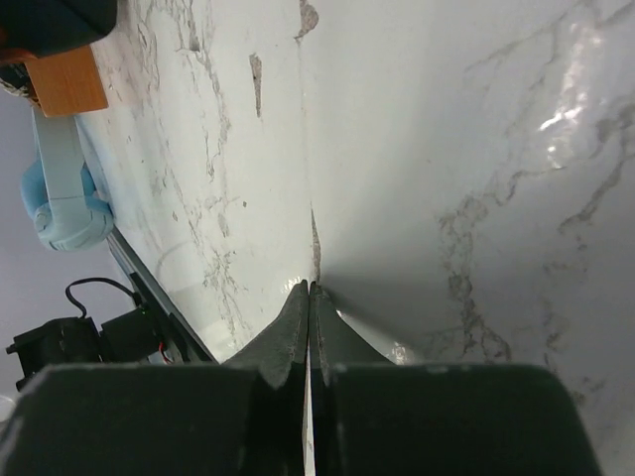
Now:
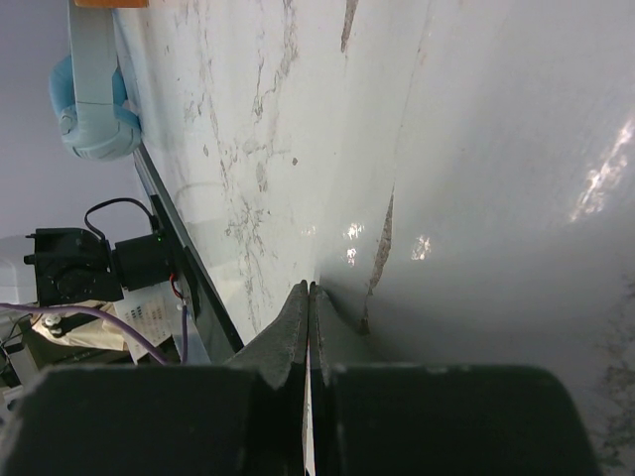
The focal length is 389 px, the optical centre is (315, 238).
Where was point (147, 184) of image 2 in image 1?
[124, 265]
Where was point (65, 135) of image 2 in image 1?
[41, 231]
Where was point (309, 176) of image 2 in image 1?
[256, 212]
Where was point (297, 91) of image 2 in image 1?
[235, 151]
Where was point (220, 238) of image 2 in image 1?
[200, 291]
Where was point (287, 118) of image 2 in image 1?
[232, 172]
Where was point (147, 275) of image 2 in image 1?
[136, 349]
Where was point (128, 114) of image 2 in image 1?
[99, 203]
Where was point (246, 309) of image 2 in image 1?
[233, 351]
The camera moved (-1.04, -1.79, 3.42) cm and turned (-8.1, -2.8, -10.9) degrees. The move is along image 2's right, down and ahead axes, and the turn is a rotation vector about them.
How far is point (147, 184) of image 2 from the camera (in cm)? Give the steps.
Same point in image 1: (124, 265)
Lens distortion: small
Without the rotation = (124, 265) rotated by (8.1, 2.8, 10.9) degrees = (149, 176)
Shift in y = 176 - 184 = -8 px, too small to triangulate
Depth by eye ≈ 60.6 cm
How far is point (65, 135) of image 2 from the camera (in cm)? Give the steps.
Same point in image 1: (41, 231)
Lens distortion: small
Without the rotation = (41, 231) rotated by (8.1, 2.8, 10.9) degrees = (74, 127)
Shift in x = 74 - 65 = 9 px, too small to triangulate
Depth by eye ≈ 48.7 cm
